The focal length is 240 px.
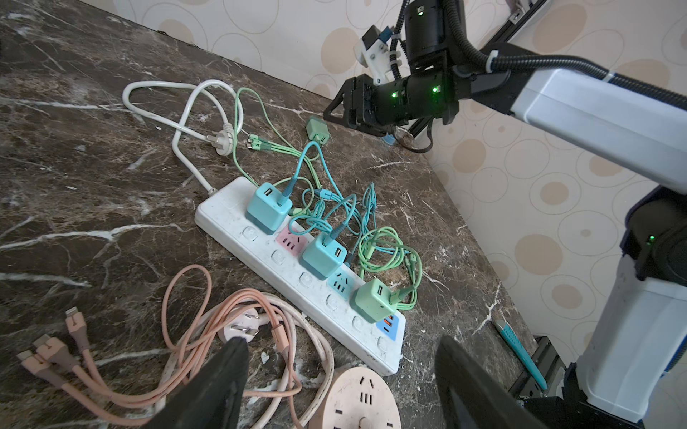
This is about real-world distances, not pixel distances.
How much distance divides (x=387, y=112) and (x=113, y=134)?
0.35 meters

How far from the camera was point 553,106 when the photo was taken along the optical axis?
25.1 centimetres

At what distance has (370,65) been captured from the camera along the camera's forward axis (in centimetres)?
38.5

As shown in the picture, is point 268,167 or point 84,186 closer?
point 84,186

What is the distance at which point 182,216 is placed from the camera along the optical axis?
27.8 cm

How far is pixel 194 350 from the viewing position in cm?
20.2

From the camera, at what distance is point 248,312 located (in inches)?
9.61

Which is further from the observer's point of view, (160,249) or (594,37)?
(594,37)

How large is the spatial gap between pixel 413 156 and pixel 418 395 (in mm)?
611

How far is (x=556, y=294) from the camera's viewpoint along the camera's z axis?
62.7cm

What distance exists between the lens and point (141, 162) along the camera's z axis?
0.28 metres

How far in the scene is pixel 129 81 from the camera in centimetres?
33.0

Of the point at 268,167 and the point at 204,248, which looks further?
the point at 268,167

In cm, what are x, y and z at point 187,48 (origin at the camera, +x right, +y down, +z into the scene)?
(-27.7, -28.2, 43.5)

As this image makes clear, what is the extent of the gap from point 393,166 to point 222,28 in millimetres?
474

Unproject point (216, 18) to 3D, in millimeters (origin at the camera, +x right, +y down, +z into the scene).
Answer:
(-239, -353, 462)

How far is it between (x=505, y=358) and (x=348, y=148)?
533mm

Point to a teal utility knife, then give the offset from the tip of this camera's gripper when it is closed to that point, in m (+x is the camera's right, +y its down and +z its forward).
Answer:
[518,352], offset (0.375, 0.221, 0.411)
